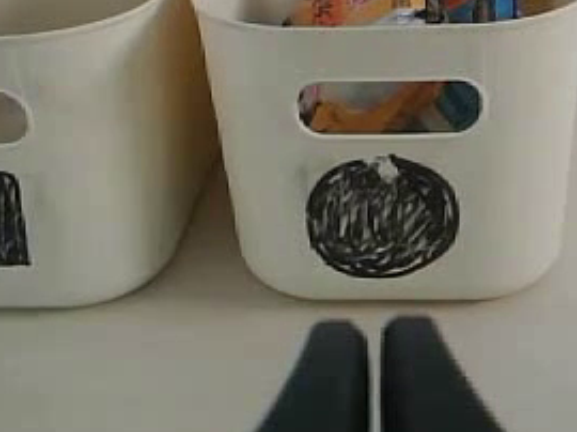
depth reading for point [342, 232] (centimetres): 47.3
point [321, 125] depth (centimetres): 48.4
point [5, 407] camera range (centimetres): 46.1
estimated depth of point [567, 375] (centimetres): 44.4
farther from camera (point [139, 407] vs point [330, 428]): point [139, 407]
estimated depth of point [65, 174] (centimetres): 47.0
